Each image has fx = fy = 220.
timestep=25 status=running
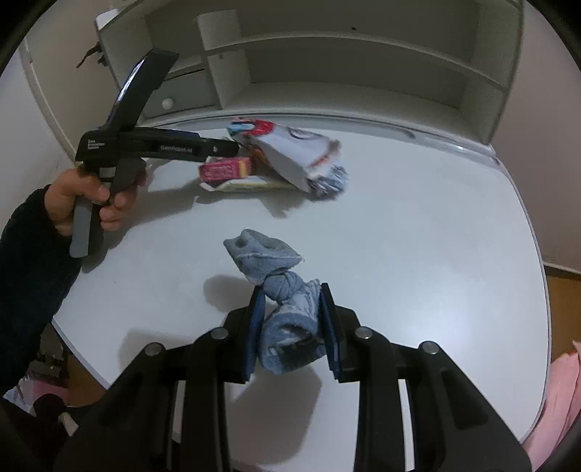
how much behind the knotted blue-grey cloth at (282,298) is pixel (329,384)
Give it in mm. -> About 20 millimetres
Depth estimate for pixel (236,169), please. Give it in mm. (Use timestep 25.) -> About 200 millimetres
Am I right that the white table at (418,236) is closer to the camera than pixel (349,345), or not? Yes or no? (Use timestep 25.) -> No
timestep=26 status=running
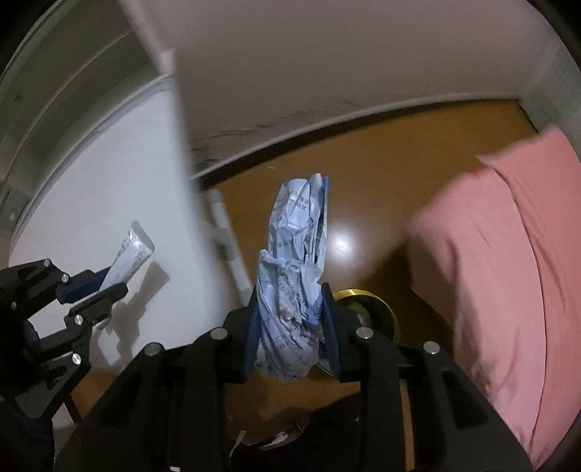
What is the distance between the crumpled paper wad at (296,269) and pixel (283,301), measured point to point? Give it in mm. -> About 19 millimetres
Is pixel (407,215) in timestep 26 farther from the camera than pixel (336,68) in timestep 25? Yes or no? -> Yes
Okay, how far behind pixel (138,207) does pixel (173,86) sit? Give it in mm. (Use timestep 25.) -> About 83 millimetres
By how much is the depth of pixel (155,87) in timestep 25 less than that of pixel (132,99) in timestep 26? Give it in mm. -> 151 millimetres
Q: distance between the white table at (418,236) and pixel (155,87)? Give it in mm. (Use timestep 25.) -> About 263 millimetres
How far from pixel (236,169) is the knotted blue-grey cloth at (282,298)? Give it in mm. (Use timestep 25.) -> About 143 millimetres
